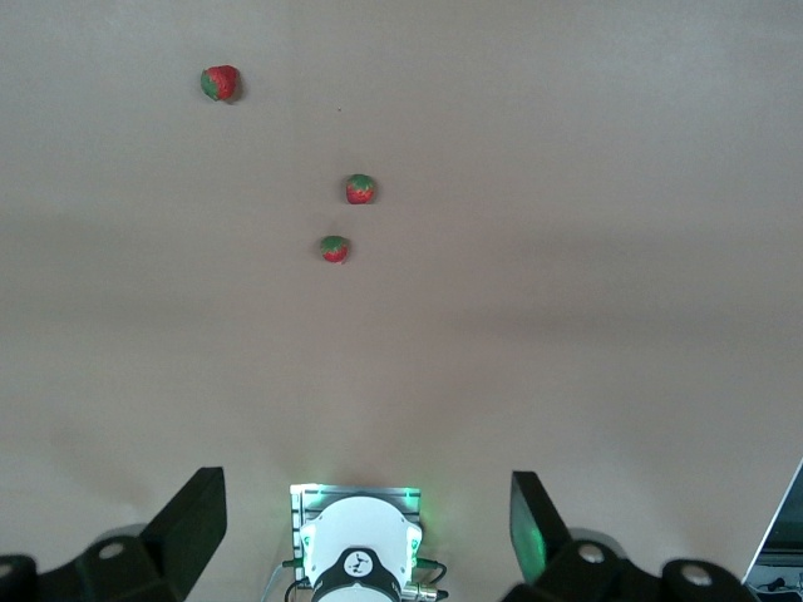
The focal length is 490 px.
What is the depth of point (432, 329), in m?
0.634
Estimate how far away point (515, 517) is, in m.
0.141
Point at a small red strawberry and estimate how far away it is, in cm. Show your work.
Position in the image: (218, 80)
Edge pixels: (201, 82), (236, 82)
Size in pixels = 236 - 201 = 35 px
Real size ≈ 3.4 cm
Depth = focal length · real size / size in pixels = 490 · 3.4 / 35 = 47.6 cm
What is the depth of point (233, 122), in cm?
53.2
